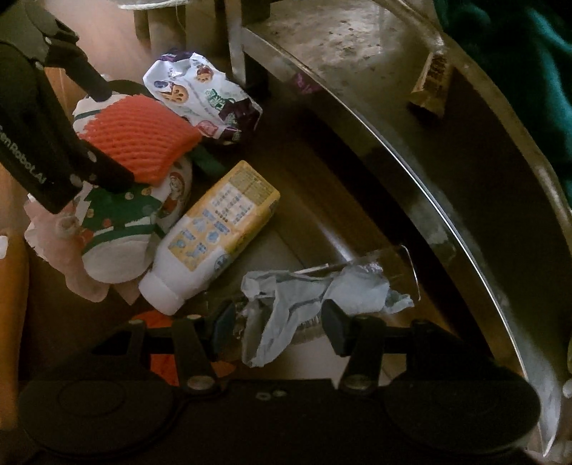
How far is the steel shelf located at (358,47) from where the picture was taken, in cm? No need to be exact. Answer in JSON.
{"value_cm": 15}
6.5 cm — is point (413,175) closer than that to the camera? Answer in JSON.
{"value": false}
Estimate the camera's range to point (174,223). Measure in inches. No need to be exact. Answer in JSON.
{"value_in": 8}
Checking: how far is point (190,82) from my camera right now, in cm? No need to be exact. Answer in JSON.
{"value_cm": 23}
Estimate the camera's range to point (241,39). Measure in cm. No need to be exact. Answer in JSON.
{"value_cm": 17}
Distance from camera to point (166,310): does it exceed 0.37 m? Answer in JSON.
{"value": false}
